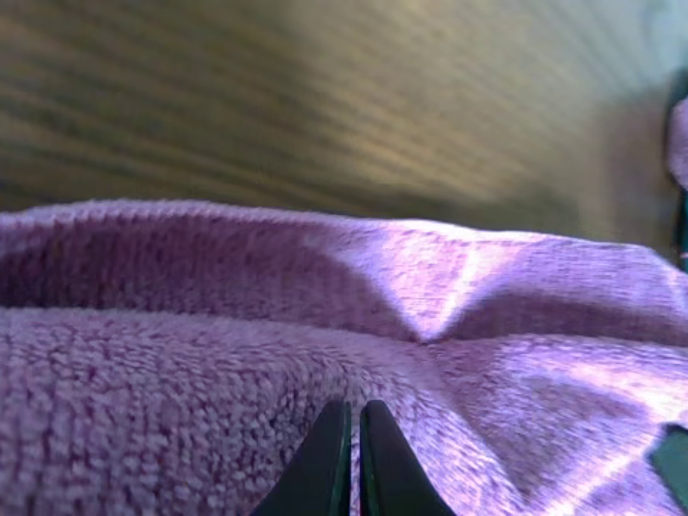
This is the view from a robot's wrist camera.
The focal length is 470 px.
Can you measure pixel (x=416, y=407) to the purple cloth at pixel (x=177, y=387)? Roughly is fine. -> 6 cm
How far is pixel (x=416, y=407) from me, looking through this camera? Roughly is fine. -> 11 cm
Determine the distance from pixel (x=12, y=179) to pixel (x=624, y=394). Roughly is fine. -> 18 cm
Would you say the purple cloth at pixel (x=177, y=387) or pixel (x=624, y=394) is farther from the camera? -> pixel (x=624, y=394)
